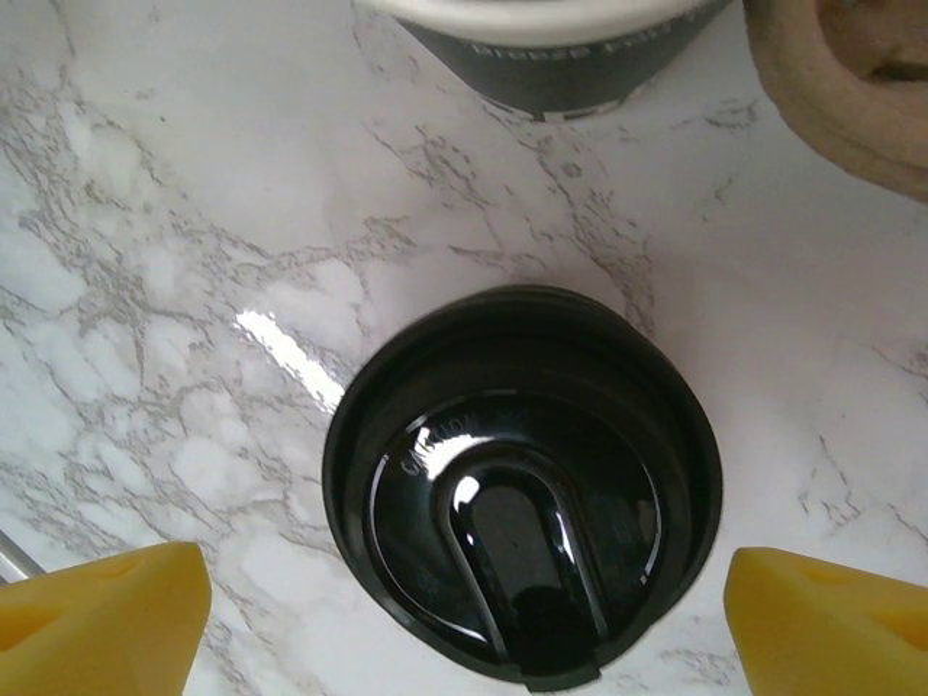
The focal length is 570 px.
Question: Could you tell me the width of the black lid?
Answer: 3.2 inches

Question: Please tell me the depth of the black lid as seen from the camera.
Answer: 4.4 inches

